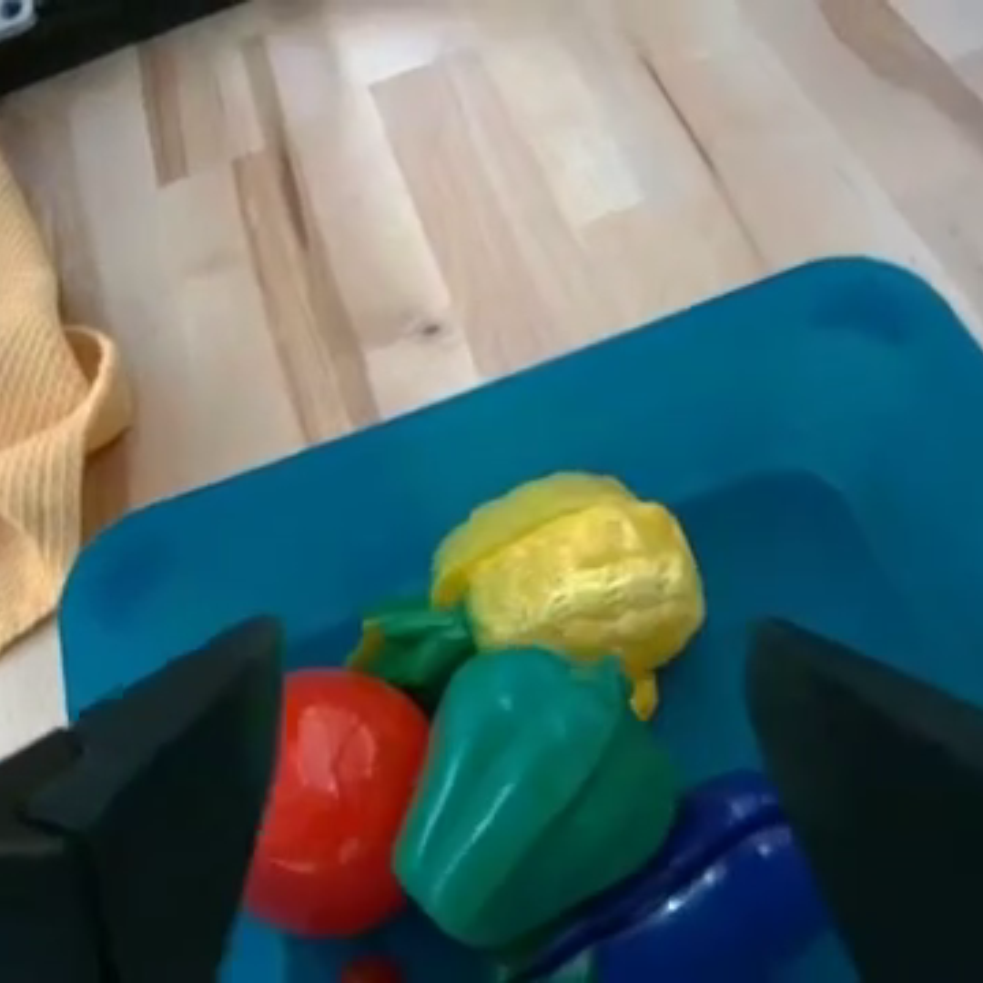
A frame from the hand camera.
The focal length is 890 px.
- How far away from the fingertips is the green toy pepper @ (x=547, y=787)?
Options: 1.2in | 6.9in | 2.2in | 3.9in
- 2.2in
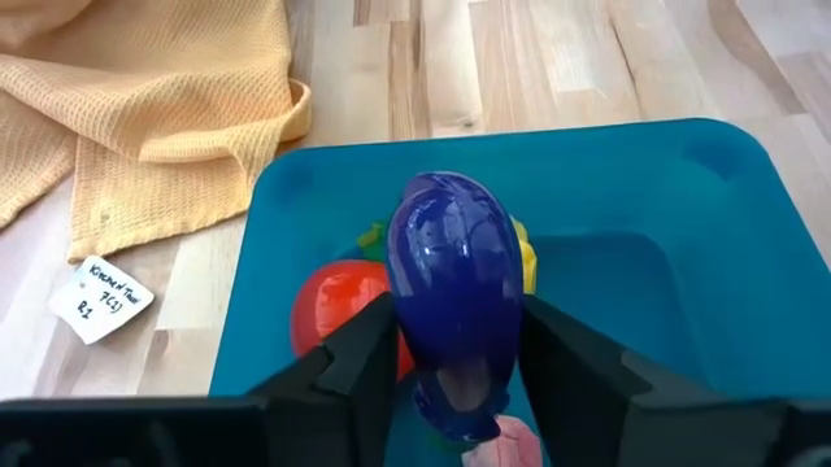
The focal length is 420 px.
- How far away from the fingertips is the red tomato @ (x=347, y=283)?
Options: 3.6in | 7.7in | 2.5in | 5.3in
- 2.5in
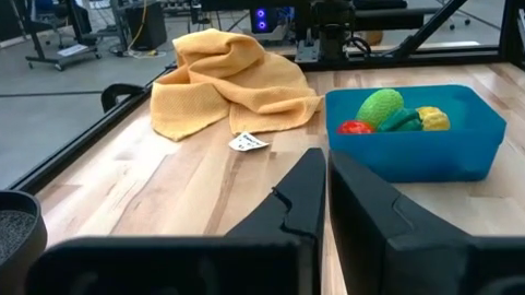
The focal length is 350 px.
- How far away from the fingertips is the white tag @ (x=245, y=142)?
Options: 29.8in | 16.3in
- 16.3in
